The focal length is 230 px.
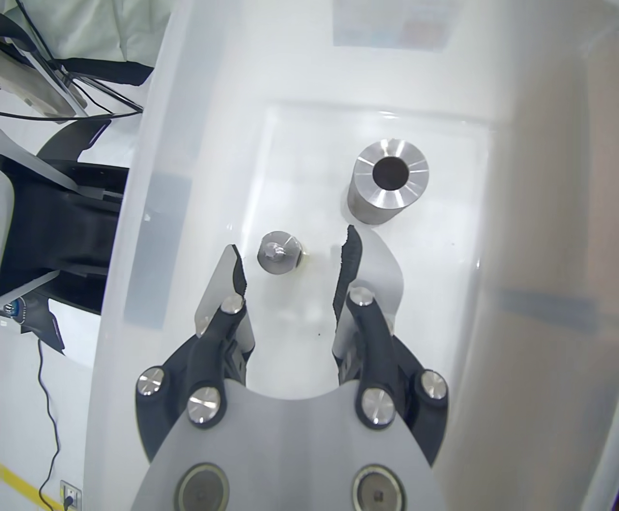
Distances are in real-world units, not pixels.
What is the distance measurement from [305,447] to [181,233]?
17.6 cm

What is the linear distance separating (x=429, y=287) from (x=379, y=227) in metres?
0.054

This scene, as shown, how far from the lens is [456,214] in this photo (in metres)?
0.159

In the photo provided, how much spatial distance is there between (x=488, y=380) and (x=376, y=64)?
0.203m

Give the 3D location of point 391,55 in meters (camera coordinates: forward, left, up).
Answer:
(0.126, -0.050, 0.108)

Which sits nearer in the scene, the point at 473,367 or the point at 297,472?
the point at 297,472

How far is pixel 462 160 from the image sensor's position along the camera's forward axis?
160 millimetres

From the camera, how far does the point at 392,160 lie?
118 mm

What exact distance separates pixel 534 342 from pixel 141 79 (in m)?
0.610

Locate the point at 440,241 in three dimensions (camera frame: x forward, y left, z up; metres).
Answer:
(0.159, -0.096, 0.003)

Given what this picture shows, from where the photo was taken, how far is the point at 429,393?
6.4 centimetres

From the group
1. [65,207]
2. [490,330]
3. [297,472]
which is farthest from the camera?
[65,207]

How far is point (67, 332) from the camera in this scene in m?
0.497

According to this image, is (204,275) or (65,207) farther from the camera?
(65,207)

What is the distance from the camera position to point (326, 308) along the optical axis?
169 mm

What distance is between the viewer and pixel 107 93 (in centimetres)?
52.7

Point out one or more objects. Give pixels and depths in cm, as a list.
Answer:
- small round stud (279, 252): 12.6 cm
- thicker steel sleeve (389, 182): 12.0 cm

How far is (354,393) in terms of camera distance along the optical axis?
0.198 ft
